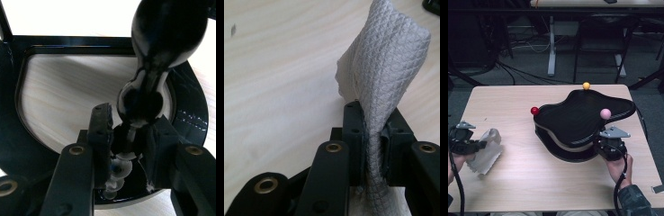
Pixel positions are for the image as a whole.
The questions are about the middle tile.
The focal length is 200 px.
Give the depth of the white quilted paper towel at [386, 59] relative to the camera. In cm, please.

8.1 centimeters.

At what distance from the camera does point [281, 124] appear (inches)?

7.9 inches.

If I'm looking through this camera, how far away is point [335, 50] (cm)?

22.6 centimeters.

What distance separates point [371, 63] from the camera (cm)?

8.4 centimeters.

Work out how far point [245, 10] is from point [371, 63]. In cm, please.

22.8 centimeters.

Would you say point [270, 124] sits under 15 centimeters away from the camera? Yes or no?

No.

